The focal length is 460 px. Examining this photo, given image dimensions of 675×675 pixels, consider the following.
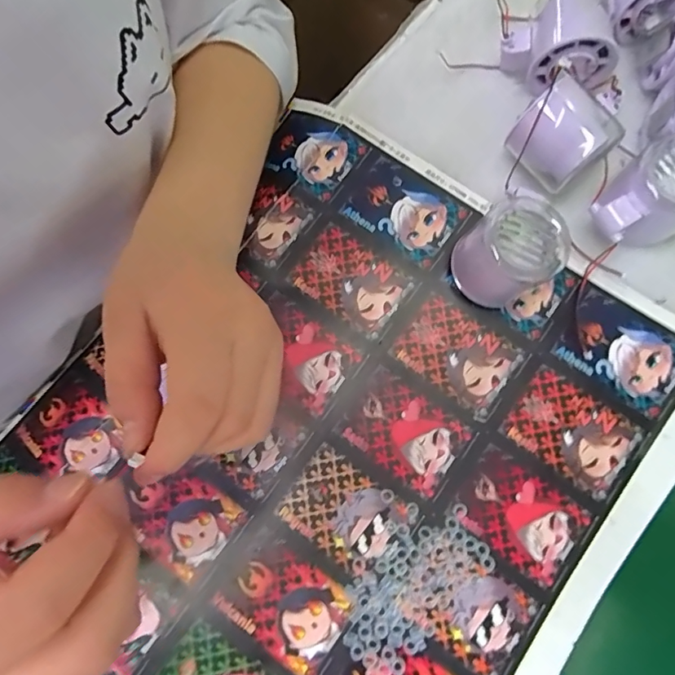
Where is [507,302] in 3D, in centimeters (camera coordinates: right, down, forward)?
(12.1, -2.5, 32.8)

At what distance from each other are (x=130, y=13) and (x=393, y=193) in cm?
20.1

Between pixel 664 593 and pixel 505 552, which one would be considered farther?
pixel 664 593

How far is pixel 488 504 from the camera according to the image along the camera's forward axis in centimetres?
30.6

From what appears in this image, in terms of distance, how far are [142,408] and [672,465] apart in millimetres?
322

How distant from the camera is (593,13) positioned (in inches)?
12.72

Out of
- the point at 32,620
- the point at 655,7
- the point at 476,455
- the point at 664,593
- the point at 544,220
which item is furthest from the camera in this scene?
the point at 664,593

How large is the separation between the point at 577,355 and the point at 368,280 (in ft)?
0.510

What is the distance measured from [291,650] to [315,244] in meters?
0.273

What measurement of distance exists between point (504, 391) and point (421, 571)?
0.131 m

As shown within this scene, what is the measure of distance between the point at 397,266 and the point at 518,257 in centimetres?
8.9

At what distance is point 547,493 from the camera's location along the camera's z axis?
306 millimetres

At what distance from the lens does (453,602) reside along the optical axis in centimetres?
29.4

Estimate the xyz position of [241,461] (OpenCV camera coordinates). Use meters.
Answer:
(-0.065, 0.084, 0.314)

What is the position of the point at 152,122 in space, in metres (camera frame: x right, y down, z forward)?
(-0.098, -0.113, 0.242)

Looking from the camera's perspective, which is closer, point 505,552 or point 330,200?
point 505,552

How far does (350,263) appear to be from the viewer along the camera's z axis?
13.43 inches

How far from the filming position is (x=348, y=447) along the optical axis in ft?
1.034

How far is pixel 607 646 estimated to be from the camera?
934mm

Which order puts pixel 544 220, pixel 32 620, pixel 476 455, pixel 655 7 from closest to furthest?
pixel 32 620, pixel 544 220, pixel 476 455, pixel 655 7

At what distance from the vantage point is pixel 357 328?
332 millimetres

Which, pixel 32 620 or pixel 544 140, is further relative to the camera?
pixel 544 140

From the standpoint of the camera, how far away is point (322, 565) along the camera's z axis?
0.982 ft
